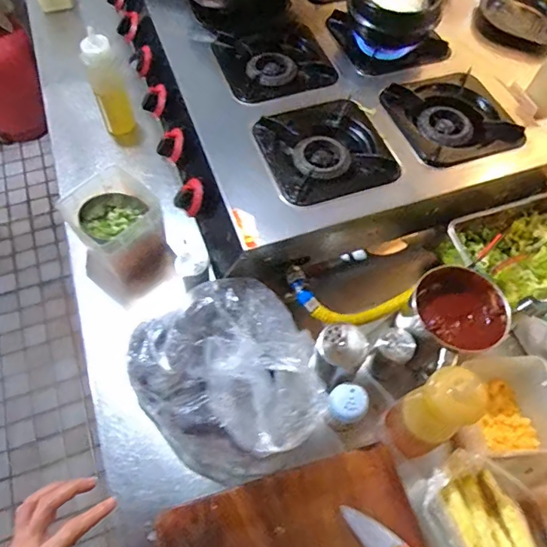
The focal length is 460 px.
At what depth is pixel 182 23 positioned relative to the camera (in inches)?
33.23

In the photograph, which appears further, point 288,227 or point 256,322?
point 288,227

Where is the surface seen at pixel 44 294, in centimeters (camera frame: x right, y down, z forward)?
(-78.7, 7.3, 158.1)

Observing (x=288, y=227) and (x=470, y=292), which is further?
(x=288, y=227)

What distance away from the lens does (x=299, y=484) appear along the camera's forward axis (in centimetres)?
58.1

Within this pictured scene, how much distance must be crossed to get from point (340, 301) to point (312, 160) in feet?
0.818

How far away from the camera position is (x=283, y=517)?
56.3cm

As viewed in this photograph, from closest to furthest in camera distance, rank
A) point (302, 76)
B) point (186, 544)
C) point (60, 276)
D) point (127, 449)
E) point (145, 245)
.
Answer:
point (186, 544) < point (127, 449) < point (145, 245) < point (302, 76) < point (60, 276)

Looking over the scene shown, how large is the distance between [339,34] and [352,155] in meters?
0.282

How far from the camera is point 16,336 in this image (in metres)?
1.503

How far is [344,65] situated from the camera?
791mm

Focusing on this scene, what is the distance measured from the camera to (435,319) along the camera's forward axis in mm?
640

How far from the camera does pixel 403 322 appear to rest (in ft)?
2.228

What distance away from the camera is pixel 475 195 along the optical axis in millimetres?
724

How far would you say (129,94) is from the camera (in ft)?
2.782

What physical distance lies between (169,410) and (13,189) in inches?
63.62

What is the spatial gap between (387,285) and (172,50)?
1.810 ft

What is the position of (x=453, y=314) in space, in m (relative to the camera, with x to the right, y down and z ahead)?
(0.245, 0.055, 0.639)

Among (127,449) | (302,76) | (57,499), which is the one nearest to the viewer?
(57,499)

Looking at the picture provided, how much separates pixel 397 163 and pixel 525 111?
29.2 centimetres

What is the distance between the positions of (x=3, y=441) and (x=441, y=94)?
4.679ft

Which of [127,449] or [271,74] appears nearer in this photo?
[127,449]

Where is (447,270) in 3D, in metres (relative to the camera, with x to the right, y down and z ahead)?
(0.237, -0.004, 0.641)
